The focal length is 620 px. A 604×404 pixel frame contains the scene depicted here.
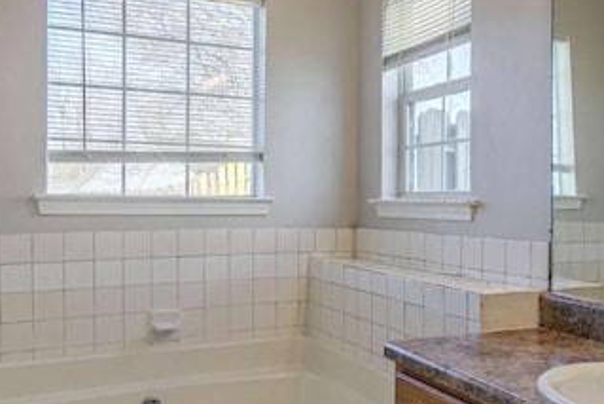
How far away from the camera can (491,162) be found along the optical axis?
2207 millimetres

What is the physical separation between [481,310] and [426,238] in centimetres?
72

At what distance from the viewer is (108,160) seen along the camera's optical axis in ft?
8.88

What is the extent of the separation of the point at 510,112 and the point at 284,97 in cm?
117

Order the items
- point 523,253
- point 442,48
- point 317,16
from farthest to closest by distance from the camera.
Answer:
point 317,16 → point 442,48 → point 523,253

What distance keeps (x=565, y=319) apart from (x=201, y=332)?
63.3 inches

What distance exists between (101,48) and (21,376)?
1384 mm

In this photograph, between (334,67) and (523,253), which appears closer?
(523,253)

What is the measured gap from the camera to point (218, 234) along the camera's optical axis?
2.84 metres

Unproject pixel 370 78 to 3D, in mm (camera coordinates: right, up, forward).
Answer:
(332, 595, 2977)

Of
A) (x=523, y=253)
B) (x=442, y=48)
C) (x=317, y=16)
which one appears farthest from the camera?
(x=317, y=16)

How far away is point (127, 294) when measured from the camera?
2.70m

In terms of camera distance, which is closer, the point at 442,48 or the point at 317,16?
the point at 442,48

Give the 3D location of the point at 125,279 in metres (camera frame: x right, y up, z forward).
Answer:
(-0.75, -0.33, 2.70)

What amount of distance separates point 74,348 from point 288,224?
3.48 ft

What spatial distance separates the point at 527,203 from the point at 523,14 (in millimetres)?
642

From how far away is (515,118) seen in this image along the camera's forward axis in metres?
2.09

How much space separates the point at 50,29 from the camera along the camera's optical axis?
261cm

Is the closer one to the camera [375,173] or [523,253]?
[523,253]

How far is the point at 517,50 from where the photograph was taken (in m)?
2.09

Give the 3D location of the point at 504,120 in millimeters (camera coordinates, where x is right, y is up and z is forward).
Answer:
(714, 287, 2144)

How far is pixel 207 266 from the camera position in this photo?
2.81 meters

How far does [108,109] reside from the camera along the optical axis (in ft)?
8.91
